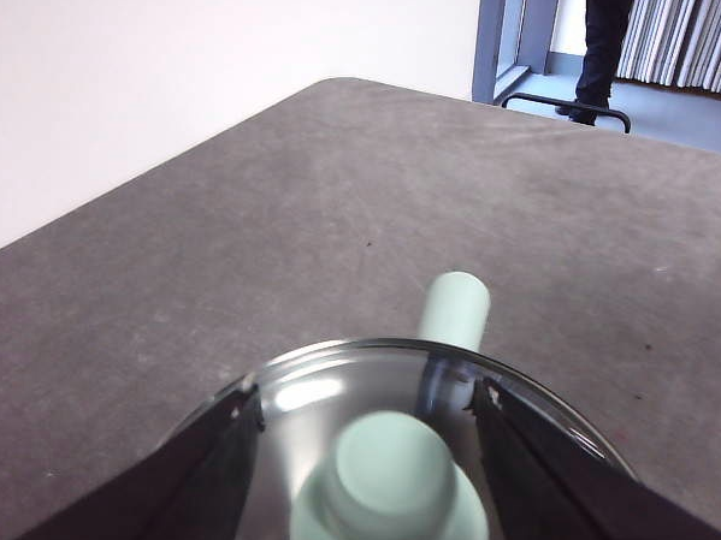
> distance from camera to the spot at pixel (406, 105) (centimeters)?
76.4 centimeters
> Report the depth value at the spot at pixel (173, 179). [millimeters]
606 millimeters
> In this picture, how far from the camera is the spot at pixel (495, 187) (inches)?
23.3 inches
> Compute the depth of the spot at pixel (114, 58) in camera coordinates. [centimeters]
54.6 centimeters
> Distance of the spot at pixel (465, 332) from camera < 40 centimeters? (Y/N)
Y
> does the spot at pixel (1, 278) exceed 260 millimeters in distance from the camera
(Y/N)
Y
